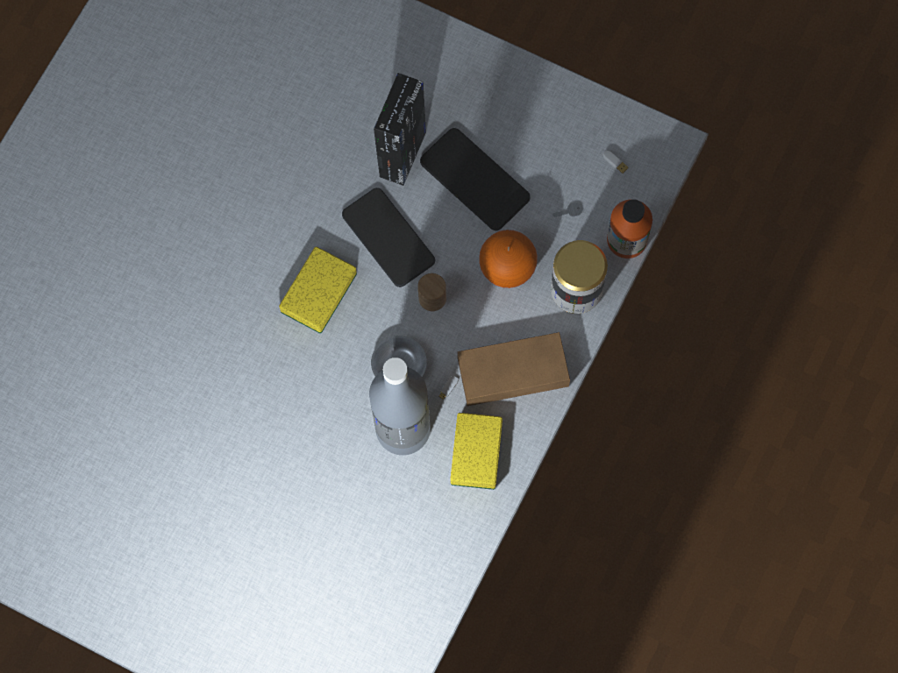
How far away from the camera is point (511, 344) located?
9.037 ft

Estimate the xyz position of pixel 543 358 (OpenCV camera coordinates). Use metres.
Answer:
(0.130, 0.031, 2.748)

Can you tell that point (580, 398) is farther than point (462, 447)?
Yes

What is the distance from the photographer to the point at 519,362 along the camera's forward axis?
274.7 cm

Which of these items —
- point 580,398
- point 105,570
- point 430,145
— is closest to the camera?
point 105,570

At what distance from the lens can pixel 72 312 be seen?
110.86 inches

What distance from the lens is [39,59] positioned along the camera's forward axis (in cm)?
383.5

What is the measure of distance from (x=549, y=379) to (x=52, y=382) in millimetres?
697

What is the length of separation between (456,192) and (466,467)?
0.413 m

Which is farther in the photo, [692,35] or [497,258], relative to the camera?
[692,35]

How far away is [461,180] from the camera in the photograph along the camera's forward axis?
9.378ft

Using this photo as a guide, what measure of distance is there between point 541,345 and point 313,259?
346 mm

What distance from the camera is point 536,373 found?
2.742 m

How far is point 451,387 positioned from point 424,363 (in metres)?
0.050

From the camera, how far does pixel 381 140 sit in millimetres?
2729

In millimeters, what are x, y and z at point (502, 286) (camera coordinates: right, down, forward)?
(76, -71, 2780)

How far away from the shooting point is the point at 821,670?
347.7cm
